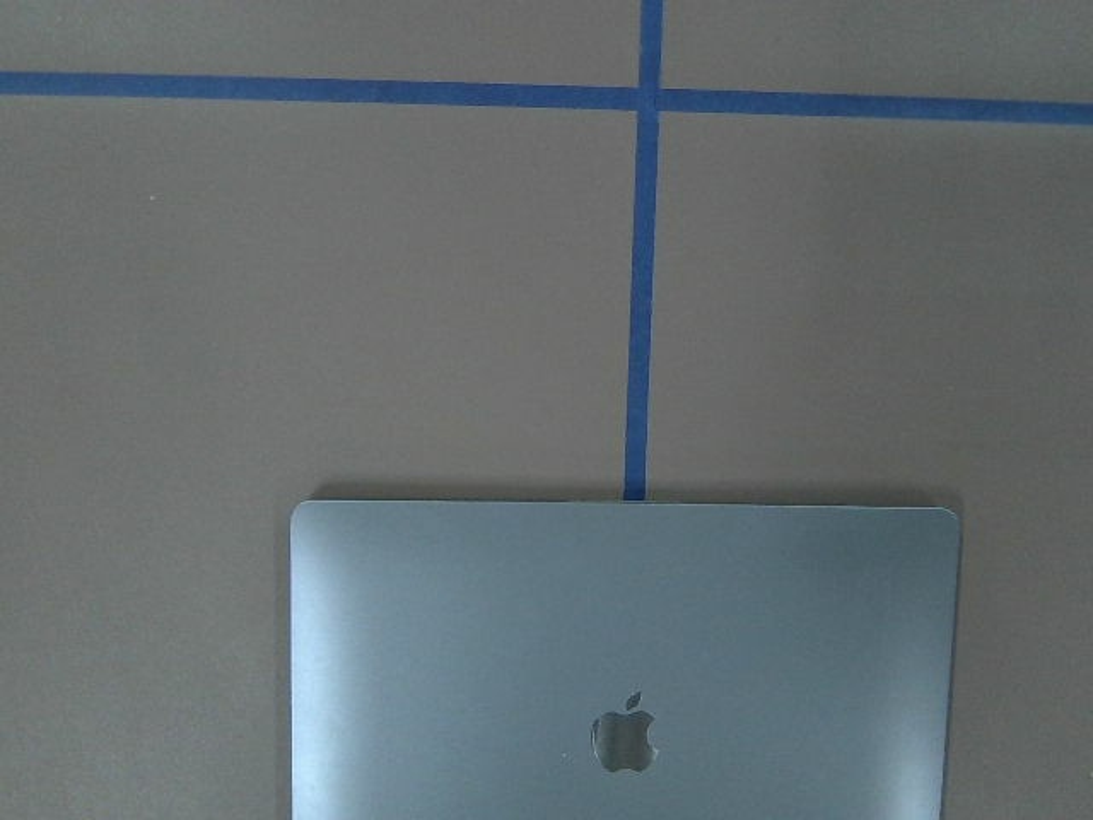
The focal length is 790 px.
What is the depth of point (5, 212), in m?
0.35
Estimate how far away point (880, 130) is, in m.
0.36
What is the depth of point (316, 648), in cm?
36.4
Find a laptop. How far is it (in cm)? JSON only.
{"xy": [598, 661], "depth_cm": 36.6}
